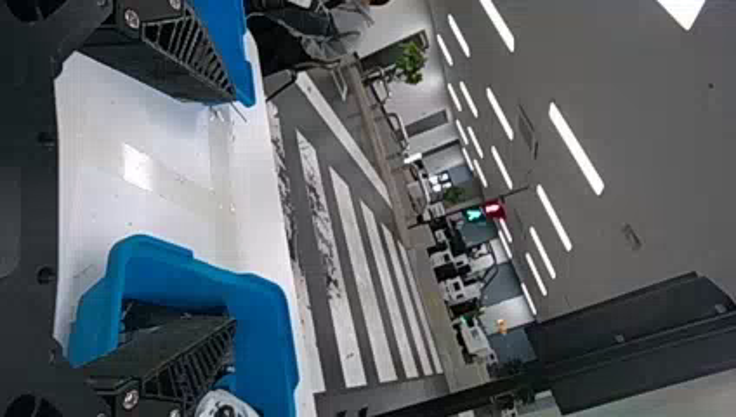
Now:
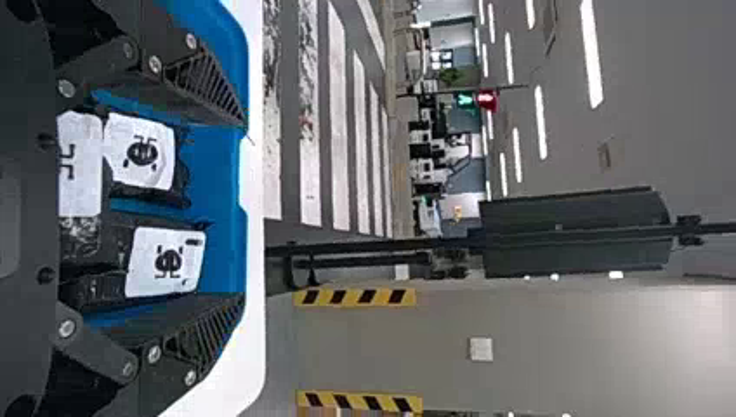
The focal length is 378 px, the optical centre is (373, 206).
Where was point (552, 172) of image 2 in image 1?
[585, 262]
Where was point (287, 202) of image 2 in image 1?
[328, 368]
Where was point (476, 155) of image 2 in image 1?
[501, 260]
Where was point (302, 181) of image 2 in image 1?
[339, 342]
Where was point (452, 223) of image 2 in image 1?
[499, 337]
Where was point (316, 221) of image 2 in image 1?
[361, 380]
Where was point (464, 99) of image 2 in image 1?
[473, 214]
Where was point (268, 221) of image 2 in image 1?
[317, 396]
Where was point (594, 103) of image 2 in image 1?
[597, 190]
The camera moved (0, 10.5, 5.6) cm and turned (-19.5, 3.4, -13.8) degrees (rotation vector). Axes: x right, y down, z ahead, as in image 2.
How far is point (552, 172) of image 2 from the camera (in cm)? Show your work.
Same point in image 1: (585, 262)
Lens distortion: small
With the camera's turn undone = (585, 262) rotated by (19.5, -3.4, 13.8) degrees = (551, 178)
Parallax in y = 178 - 172 = 6 px, too small to triangulate
Depth ~ 583.9 cm
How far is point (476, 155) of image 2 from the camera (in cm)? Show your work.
Same point in image 1: (501, 260)
Lens distortion: small
With the camera's turn undone = (501, 260) rotated by (19.5, -3.4, 13.8) degrees = (475, 157)
Parallax in y = 157 - 155 = 2 px, too small to triangulate
Depth ~ 1054.5 cm
